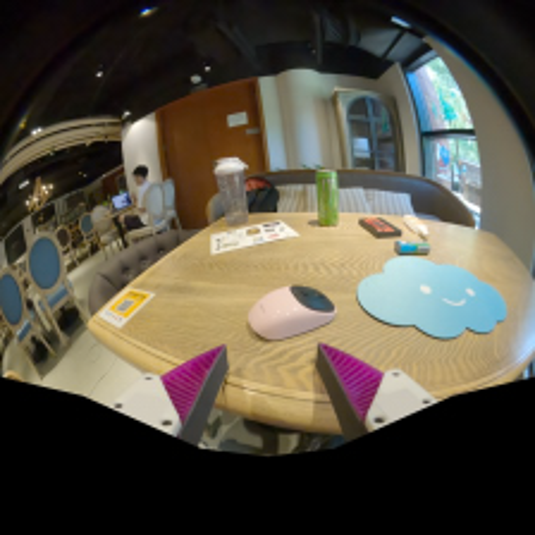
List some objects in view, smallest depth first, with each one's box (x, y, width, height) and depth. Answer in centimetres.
small white object: [365, 370, 72, 60]; 6.7 cm
small white object: [110, 373, 72, 64]; 7.0 cm
pink computer mouse: [248, 287, 89, 52]; 22.4 cm
yellow QR code card: [100, 289, 55, 38]; 32.2 cm
blue battery: [394, 241, 36, 15]; 35.8 cm
black and red box: [358, 217, 43, 22]; 46.6 cm
small white object: [404, 215, 26, 24]; 47.3 cm
green can: [315, 170, 24, 57]; 49.5 cm
white printed paper: [210, 222, 89, 34]; 55.8 cm
clear plastic bottle: [215, 158, 33, 69]; 56.6 cm
black backpack: [246, 177, 33, 36]; 145.6 cm
laptop: [112, 193, 19, 17]; 241.6 cm
small white object: [227, 112, 21, 15]; 264.4 cm

